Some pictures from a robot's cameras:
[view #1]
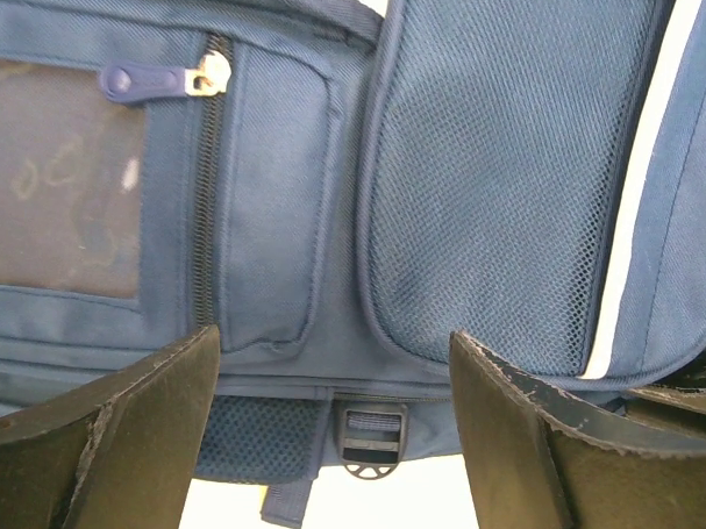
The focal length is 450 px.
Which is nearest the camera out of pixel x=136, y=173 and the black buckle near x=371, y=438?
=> pixel x=136, y=173
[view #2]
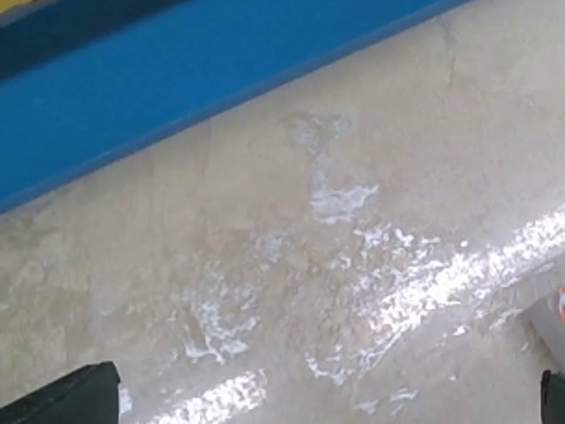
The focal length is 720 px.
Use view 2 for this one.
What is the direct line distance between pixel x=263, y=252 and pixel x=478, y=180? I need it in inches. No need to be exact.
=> 4
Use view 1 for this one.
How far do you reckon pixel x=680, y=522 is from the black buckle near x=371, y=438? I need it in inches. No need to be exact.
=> 6
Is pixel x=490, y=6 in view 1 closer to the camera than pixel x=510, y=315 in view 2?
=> yes
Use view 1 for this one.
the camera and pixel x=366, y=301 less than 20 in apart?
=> yes
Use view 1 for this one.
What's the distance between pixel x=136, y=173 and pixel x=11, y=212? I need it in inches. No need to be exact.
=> 2
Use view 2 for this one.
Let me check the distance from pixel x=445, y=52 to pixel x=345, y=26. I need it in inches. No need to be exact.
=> 2
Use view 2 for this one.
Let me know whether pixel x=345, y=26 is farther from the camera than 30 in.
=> no
